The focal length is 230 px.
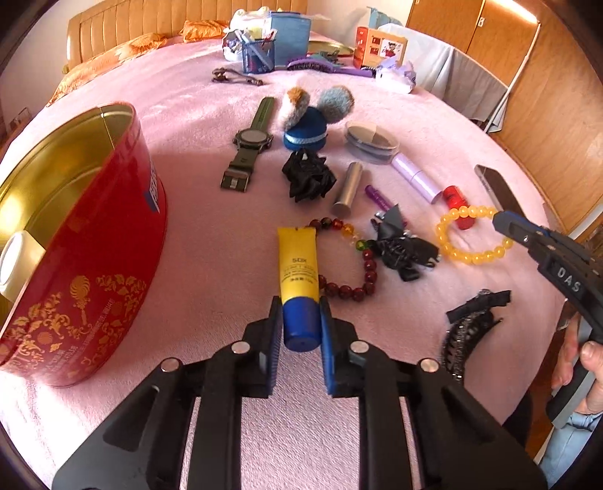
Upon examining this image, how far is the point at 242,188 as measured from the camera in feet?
0.661

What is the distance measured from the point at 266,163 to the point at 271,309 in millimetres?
178

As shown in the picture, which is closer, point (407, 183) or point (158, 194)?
point (158, 194)

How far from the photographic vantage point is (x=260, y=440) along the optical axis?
93mm

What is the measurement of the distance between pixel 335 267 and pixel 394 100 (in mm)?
472

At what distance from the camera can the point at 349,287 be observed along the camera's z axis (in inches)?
6.17

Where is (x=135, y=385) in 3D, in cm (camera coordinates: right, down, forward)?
(-10.3, 8.7, 9.8)

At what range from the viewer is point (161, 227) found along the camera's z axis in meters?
0.155

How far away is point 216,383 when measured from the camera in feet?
0.191

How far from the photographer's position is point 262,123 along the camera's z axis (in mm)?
283

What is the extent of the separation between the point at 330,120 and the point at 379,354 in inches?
9.91

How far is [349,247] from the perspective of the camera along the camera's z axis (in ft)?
0.601

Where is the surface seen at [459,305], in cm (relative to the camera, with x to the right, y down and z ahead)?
(13.7, 5.0, 15.8)

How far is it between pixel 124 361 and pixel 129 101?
19.24 inches

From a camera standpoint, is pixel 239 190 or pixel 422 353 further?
pixel 239 190

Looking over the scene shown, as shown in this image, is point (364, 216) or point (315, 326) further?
point (364, 216)

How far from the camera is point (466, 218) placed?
21.0cm
